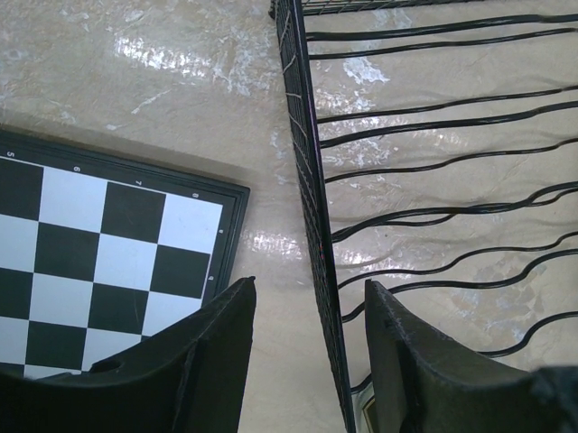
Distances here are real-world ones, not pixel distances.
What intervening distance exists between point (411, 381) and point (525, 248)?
1.016 feet

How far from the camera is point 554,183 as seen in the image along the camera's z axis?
0.30 metres

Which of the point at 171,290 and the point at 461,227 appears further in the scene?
the point at 461,227

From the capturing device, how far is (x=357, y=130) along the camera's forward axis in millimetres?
276

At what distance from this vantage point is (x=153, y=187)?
0.843 ft

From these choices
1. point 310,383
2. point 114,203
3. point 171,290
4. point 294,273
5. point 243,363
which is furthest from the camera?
point 310,383

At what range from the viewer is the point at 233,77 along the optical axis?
0.851 ft

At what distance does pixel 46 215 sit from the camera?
0.843ft

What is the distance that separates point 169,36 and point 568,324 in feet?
1.37

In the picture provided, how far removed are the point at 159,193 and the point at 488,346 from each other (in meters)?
0.31

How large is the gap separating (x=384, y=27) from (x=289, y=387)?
29.6 centimetres

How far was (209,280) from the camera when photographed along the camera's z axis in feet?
0.92

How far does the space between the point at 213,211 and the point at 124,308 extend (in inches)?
3.67

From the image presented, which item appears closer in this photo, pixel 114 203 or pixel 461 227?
pixel 114 203

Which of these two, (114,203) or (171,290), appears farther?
(171,290)

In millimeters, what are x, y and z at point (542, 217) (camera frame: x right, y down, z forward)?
(215, 1, 308)

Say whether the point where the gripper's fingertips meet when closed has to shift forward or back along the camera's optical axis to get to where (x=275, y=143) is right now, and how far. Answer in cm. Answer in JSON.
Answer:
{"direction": "forward", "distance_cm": 12.6}

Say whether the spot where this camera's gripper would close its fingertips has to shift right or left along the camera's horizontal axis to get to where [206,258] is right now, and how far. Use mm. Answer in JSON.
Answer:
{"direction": "left", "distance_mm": 64}

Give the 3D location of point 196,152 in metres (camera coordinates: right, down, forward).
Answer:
(-0.062, -0.043, 0.273)

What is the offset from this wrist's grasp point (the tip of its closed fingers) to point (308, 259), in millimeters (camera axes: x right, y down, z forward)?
(8, 8, 153)

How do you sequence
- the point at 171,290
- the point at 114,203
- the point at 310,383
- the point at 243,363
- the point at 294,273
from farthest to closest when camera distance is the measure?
1. the point at 310,383
2. the point at 294,273
3. the point at 171,290
4. the point at 114,203
5. the point at 243,363

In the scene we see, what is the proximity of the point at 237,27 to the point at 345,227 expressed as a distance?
15.6 cm

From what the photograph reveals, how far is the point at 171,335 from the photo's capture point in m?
0.09

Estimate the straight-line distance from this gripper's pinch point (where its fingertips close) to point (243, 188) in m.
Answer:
0.13

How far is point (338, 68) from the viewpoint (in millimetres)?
262

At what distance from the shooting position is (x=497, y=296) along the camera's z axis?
32.8cm

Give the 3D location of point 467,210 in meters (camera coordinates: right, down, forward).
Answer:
(0.144, -0.005, 0.300)
